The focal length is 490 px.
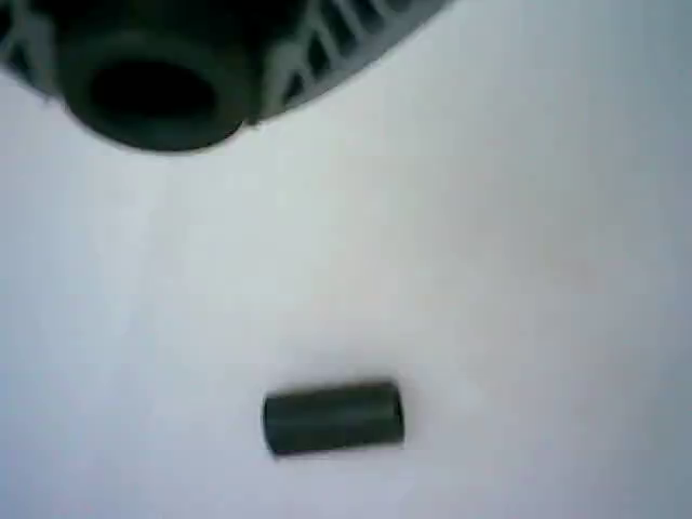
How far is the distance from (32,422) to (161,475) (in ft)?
0.215

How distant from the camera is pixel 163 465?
0.764 feet

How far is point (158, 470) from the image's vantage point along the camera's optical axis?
0.760 feet

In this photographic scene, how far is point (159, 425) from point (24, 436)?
0.196 feet

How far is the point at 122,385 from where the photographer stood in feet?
0.806

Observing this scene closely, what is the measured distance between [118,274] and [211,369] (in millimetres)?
75

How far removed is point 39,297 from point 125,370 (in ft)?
0.202

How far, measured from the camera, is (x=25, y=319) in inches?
9.93

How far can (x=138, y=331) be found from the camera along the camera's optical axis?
0.259 m

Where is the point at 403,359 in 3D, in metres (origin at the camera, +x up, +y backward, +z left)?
(-0.061, -0.277, -0.036)

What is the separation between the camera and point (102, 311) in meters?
0.261

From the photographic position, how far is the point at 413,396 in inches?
10.58

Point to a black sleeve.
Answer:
[334, 418]

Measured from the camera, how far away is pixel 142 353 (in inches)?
10.02

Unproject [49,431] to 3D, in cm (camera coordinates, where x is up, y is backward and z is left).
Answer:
(-8.4, -23.1, 13.6)
